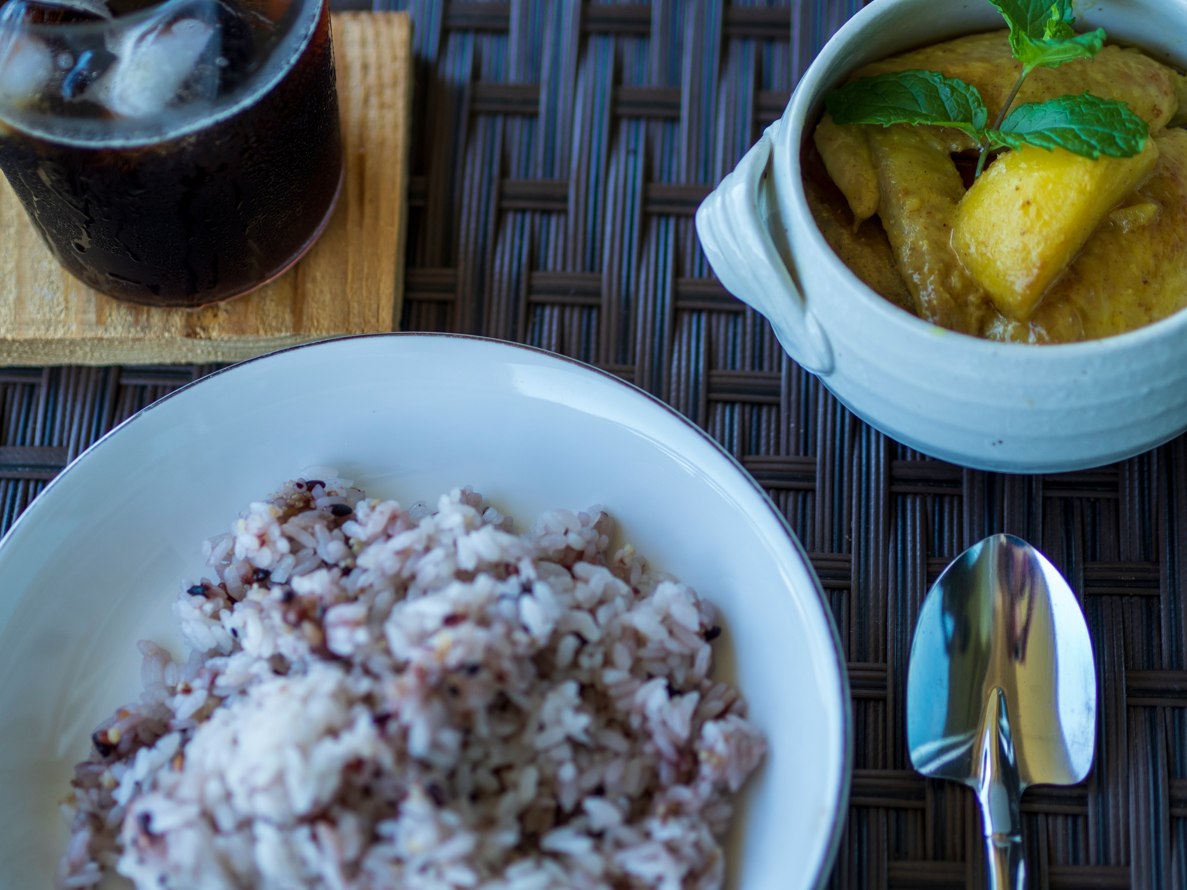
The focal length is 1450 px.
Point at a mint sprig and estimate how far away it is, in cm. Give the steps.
Location: (970, 115)
Opposite edges: (825, 96), (1148, 134)
Size in the image = √((1148 − 825)² + (134 − 96)²) = 325 px
Actual size ≈ 6.5 cm
Depth = focal length × actual size / size in the image = 1450 × 6.5 / 325 = 29.0 cm
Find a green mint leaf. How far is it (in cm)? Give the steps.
Location: (909, 101)
Opposite edges: (825, 97), (984, 104)
Size in the image = √((984 − 825)² + (104 − 97)²) = 159 px
Actual size ≈ 3.2 cm
Depth = focal length × actual size / size in the image = 1450 × 3.2 / 159 = 29.2 cm
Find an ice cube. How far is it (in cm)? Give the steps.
Location: (153, 65)
Opposite edges: (108, 108), (204, 22)
Size in the image = √((204 − 108)² + (108 − 22)²) = 129 px
Actual size ≈ 2.6 cm
Depth = focal length × actual size / size in the image = 1450 × 2.6 / 129 = 29.2 cm
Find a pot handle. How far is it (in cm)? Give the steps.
Location: (759, 254)
Opposite edges: (730, 173), (813, 373)
Size in the image = √((813 − 730)² + (373 − 173)²) = 217 px
Actual size ≈ 4.4 cm
Depth = focal length × actual size / size in the image = 1450 × 4.4 / 217 = 29.4 cm
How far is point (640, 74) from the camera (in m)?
0.378
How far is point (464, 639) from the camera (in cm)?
26.9
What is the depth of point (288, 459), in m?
0.322
